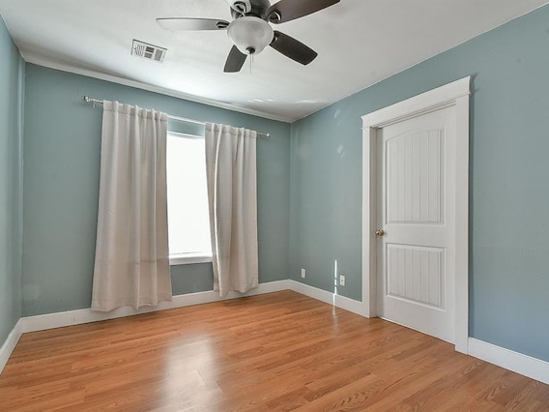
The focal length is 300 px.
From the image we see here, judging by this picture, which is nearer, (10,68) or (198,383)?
(198,383)

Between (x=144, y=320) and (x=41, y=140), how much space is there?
1.99 m

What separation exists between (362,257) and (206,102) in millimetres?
2629

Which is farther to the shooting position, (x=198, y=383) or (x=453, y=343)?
(x=453, y=343)

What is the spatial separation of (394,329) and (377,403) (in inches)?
48.5

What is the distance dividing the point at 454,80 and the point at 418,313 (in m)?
2.06

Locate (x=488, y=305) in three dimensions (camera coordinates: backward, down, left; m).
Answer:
(-2.18, 0.74, -1.59)

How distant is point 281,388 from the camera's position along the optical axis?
185 cm

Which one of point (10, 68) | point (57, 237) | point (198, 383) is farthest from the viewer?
point (57, 237)

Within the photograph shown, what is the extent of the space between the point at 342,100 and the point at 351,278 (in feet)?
6.88

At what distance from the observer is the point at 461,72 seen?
2.37 metres

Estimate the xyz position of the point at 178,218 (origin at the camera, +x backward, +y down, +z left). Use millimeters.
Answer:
(-3549, 144, 1143)

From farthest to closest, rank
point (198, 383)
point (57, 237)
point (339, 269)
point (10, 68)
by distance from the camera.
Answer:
point (339, 269)
point (57, 237)
point (10, 68)
point (198, 383)

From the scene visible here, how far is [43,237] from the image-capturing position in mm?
2797

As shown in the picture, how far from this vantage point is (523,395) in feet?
5.78

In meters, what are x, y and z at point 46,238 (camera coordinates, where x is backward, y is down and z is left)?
(-2.81, 0.30, 2.13)

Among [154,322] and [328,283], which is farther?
[328,283]

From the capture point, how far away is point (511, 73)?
2085mm

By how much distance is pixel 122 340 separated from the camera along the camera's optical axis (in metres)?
2.57

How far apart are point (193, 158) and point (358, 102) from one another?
80.8 inches

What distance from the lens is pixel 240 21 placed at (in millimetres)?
1626

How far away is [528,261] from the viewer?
78.0 inches

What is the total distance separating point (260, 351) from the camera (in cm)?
236
